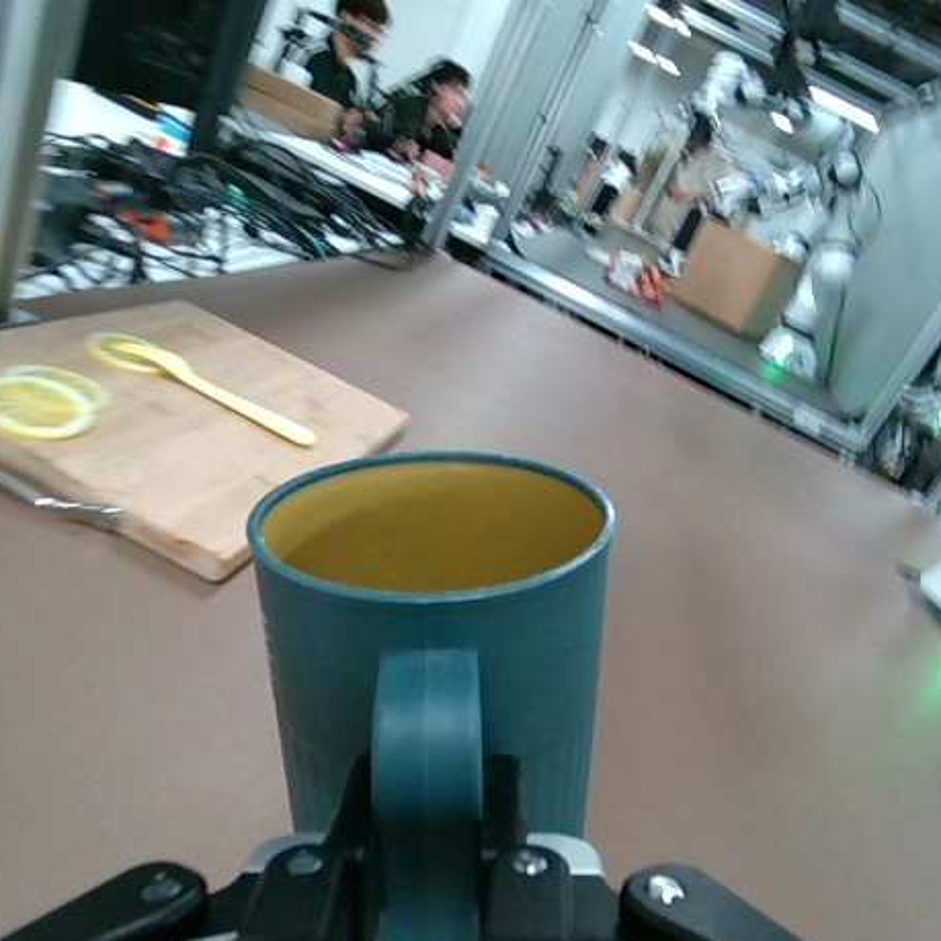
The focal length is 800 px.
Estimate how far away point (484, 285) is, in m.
1.613
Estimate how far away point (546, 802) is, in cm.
15.6
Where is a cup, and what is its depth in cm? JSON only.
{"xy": [380, 640], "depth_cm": 13.5}
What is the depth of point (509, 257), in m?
2.232
